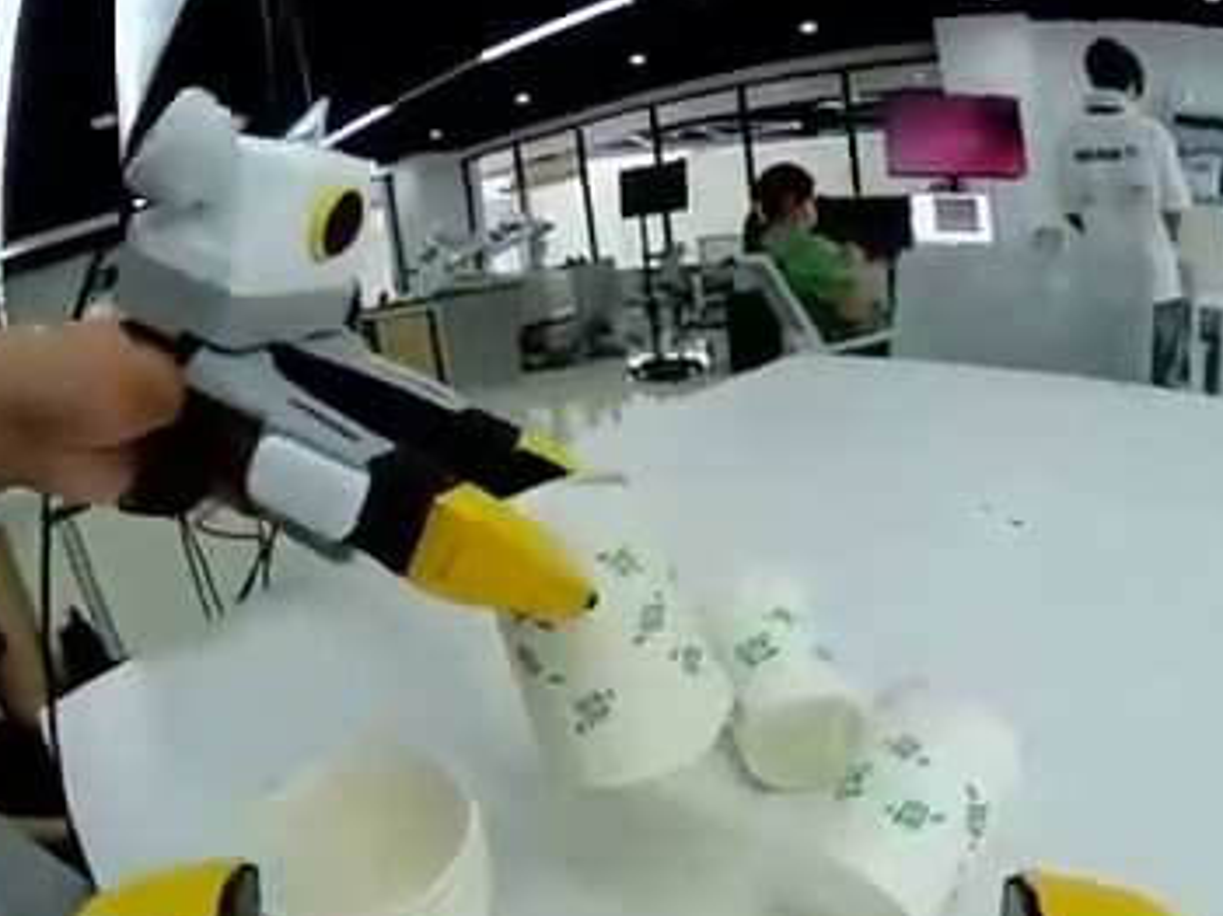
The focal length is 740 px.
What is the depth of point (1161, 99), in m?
3.086
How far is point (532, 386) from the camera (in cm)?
495.5
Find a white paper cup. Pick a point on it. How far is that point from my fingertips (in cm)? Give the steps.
Where the fingertips would meet: pixel (686, 829), depth ≈ 12.8 cm
White paper cup: pixel (627, 690), depth ≈ 21.4 cm
Forward = object depth - fingertip depth = 21.4 - 12.8 = 8.6 cm
Right of the fingertips ≈ -1.1 cm
Down from the fingertips ≈ -0.8 cm
Total distance = √(forward² + right² + down²) = √(8.6² + (-1.1)² + (-0.8)²) = 8.7 cm
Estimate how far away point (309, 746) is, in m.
0.381
